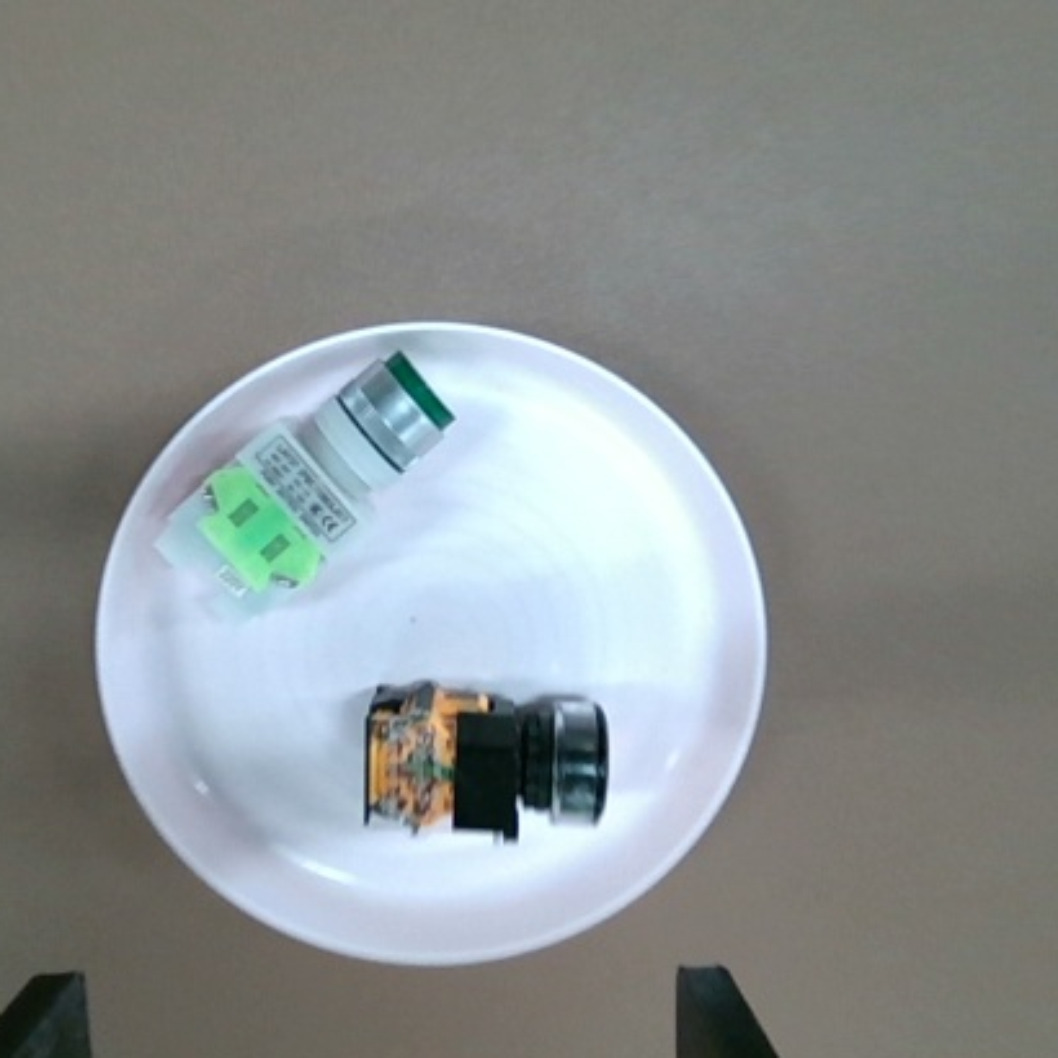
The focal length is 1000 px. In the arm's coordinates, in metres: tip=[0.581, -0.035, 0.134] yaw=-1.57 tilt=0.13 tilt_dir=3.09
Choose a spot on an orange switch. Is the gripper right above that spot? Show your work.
Orange switch: pixel (486, 757)
Spot straight below the gripper: (405, 736)
Gap right in the image ≈ 0.022 m
Gap up in the image ≈ -0.006 m
Image right, in the arm's axes = (cos(yaw), sin(yaw)) = (cos(-1.57), sin(-1.57)) = (0.001, -1.000)
Image up, in the arm's axes = (-sin(yaw), cos(yaw)) = (1.000, 0.001)
Move = gap right * image right + gap up * image up = 0.022 * (0.001, -1.000) + (-0.006) * (1.000, 0.001) = (-0.006, -0.022) m
New position = tip + move = (0.581, -0.035) + (-0.006, -0.022) = (0.575, -0.057) m
Length of the move = sqrt((-0.006)^2 + (-0.022)^2) = 0.023 m
Lined up (within 0.02 m)? 0.023 >= 0.02, so no
